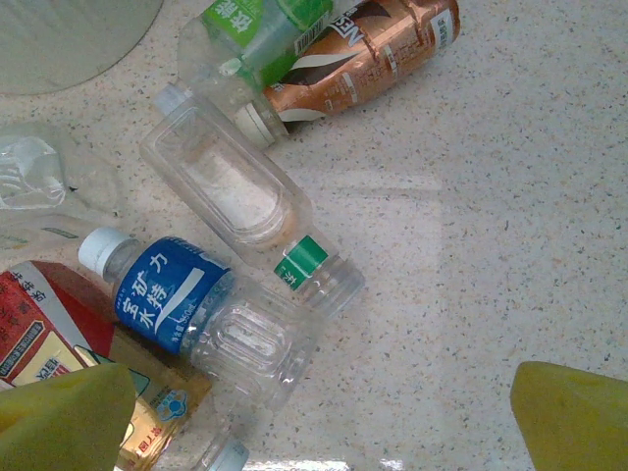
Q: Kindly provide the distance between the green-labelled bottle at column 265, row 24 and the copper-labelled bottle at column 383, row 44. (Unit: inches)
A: 3.0
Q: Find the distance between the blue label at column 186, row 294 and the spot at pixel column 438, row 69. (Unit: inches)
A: 10.0
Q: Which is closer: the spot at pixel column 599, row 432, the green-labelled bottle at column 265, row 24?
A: spot at pixel column 599, row 432
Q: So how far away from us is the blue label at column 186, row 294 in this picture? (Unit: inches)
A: 8.6
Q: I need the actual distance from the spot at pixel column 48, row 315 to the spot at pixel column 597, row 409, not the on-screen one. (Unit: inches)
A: 9.8
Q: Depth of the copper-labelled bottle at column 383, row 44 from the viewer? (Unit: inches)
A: 9.6
